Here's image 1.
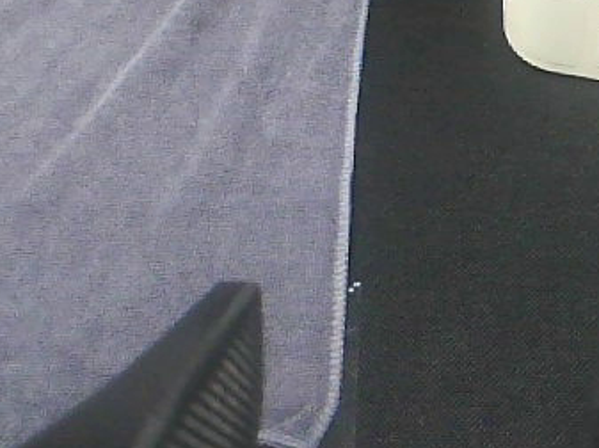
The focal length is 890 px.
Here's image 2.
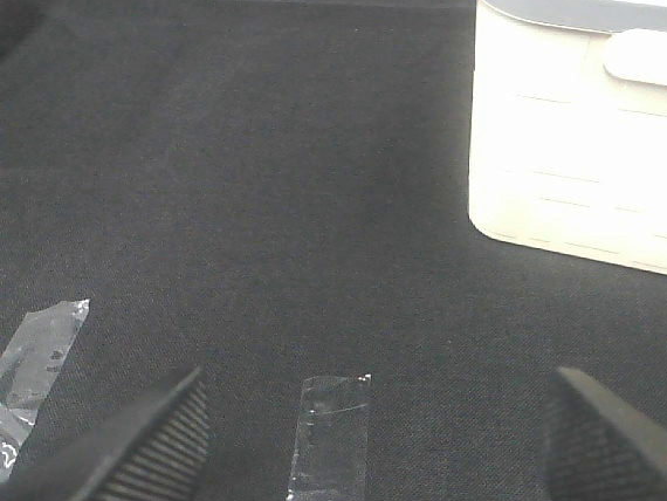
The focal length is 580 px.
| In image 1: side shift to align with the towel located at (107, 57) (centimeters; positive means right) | -16 |
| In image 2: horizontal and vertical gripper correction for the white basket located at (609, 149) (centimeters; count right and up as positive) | 15, 1 |
